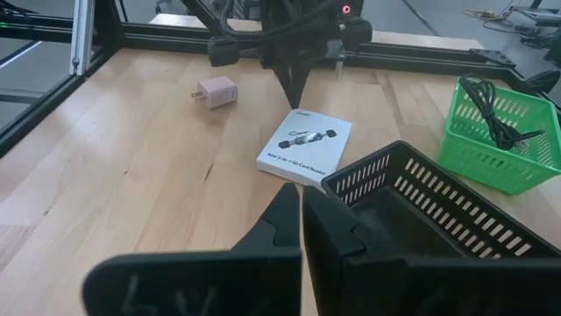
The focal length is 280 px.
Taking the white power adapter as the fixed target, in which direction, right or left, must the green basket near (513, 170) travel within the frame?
left
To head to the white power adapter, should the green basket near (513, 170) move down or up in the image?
up
